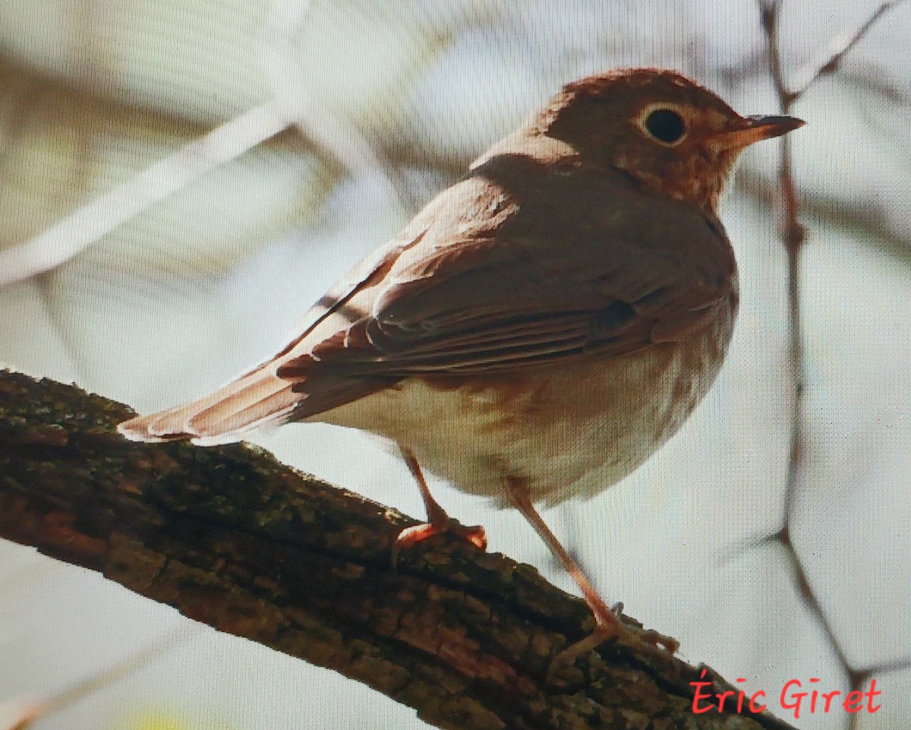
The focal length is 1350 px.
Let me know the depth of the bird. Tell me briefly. From the lens, the bird is about 285 millimeters away.
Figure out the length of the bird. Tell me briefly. Taking its longest dimension, the bird measures about 160 millimeters.
